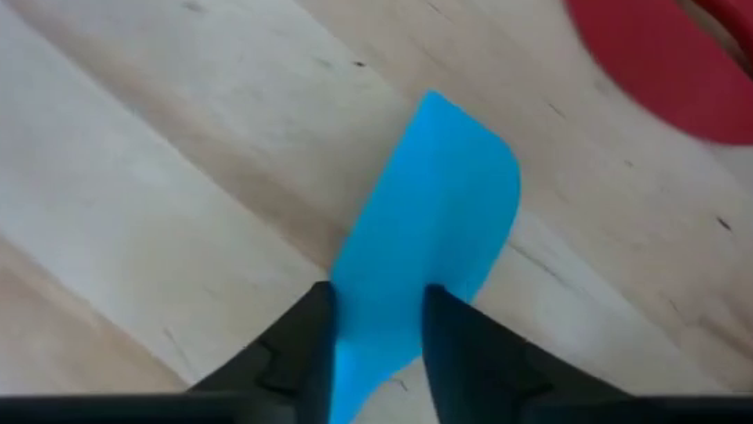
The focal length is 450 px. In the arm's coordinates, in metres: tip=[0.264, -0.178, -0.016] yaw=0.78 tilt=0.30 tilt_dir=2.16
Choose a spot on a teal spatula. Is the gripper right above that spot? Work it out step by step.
Teal spatula: at (424, 241)
Going straight down, the gripper lands at: (379, 302)
Gap right in the image ≈ 0.010 m
Gap up in the image ≈ 0.016 m
Image right, in the arm's axes = (cos(yaw), sin(yaw)) = (cos(0.78), sin(0.78)) = (0.711, 0.703)
Image up, in the arm's axes = (-sin(yaw), cos(yaw)) = (-0.703, 0.711)
Move = gap right × image right + gap up × image up = 0.010 × (0.711, 0.703) + 0.016 × (-0.703, 0.711) = (-0.004, 0.018) m
Target = tip + move = (0.264, -0.178) + (-0.004, 0.018) = (0.260, -0.160) m
Length of the move = √((-0.004)² + 0.018²) = 0.018 m
Lined up (within 0.02 m)? 0.018 < 0.02, so yes
